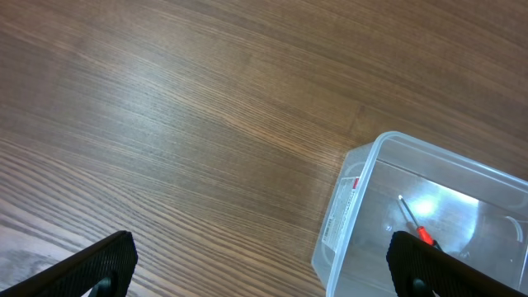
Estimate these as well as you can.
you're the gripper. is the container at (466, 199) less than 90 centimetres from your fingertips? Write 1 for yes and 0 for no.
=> 1
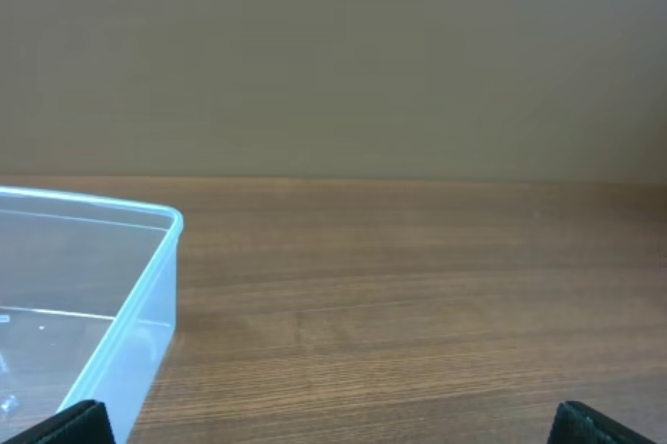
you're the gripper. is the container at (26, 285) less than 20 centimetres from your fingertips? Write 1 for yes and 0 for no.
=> 0
